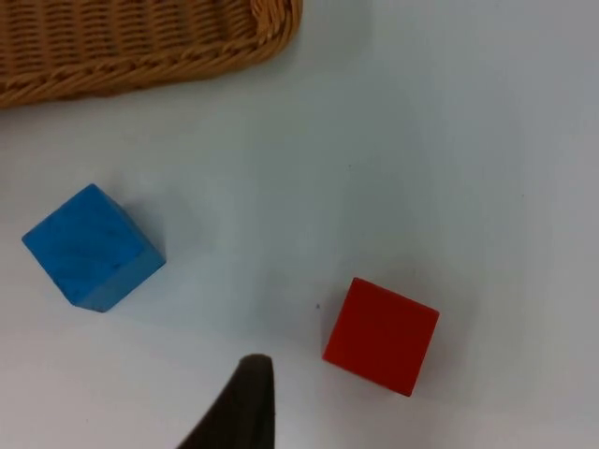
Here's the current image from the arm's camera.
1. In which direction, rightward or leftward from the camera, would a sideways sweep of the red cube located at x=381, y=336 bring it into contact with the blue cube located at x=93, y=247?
Leftward
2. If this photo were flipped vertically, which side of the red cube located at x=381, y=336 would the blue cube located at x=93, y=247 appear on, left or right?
Left
